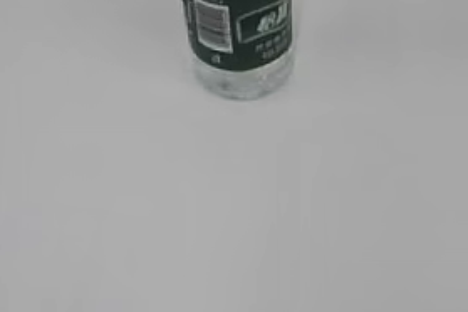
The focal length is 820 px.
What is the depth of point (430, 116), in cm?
47.2
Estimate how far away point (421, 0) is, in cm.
53.3
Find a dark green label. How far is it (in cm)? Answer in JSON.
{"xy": [240, 29], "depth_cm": 43.5}
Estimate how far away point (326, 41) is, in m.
0.513
